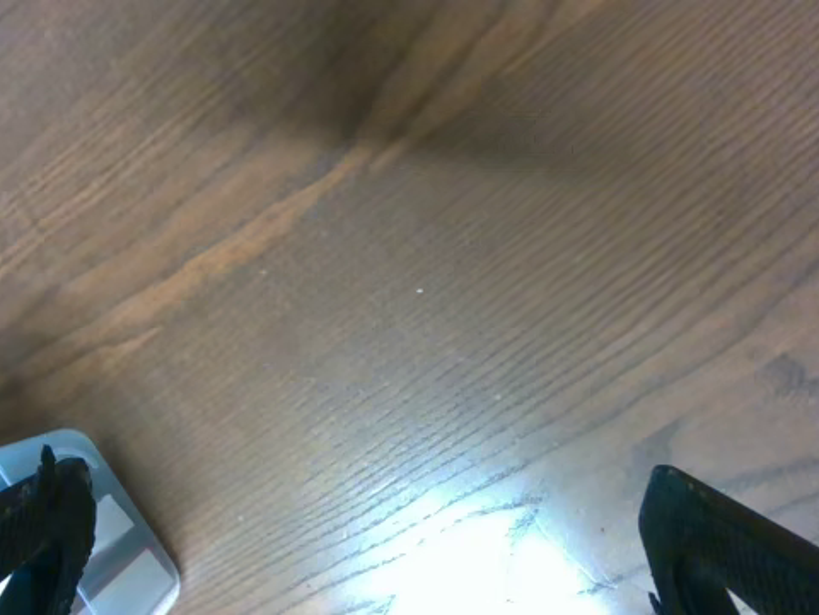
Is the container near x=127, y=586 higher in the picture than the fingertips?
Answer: No.
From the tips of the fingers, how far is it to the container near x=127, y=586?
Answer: Approx. 9.0 inches.
